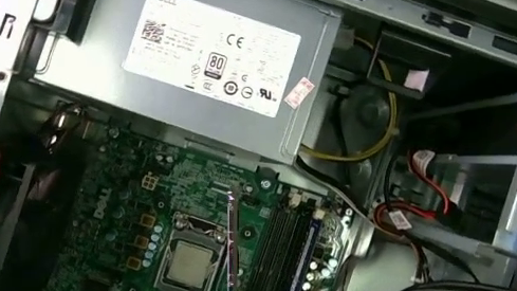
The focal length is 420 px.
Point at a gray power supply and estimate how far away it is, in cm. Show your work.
Location: (198, 56)
Edges: (93, 12), (316, 91)
Apparent size = sqrt((316 - 93)^2 + (91 - 12)^2) = 237 px
True size: about 11.5 cm
Depth = focal length * true size / apparent size = 420 * 11.5 / 237 = 20.4 cm
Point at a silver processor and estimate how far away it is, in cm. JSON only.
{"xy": [186, 264], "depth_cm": 33.9}
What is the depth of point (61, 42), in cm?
20.2
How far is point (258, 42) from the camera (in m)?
0.20
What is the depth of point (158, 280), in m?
0.34
